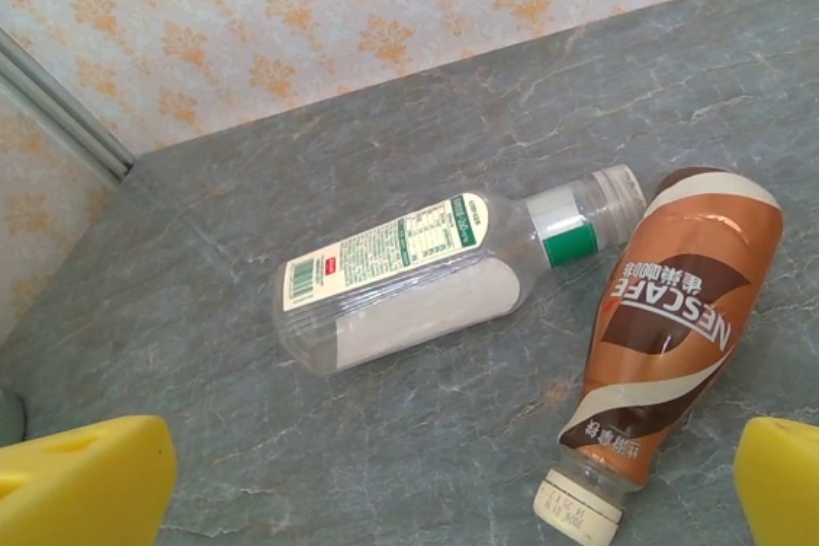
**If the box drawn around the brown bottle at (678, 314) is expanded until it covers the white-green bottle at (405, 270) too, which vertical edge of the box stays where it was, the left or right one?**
Right

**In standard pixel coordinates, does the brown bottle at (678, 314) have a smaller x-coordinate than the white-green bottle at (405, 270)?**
No

